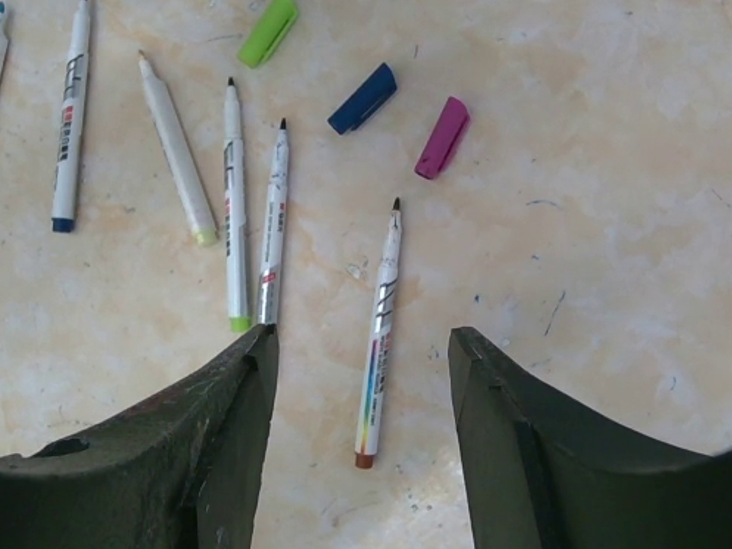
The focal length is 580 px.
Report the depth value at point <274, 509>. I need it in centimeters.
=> About 29.8 centimeters from the camera.
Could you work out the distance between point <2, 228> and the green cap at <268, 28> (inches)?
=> ~7.3 inches
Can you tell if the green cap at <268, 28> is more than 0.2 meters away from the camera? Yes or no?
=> Yes
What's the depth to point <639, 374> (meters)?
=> About 0.281 meters.
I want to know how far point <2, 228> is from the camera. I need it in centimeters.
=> Looks like 32.1 centimeters.
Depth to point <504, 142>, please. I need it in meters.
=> About 0.292 meters.
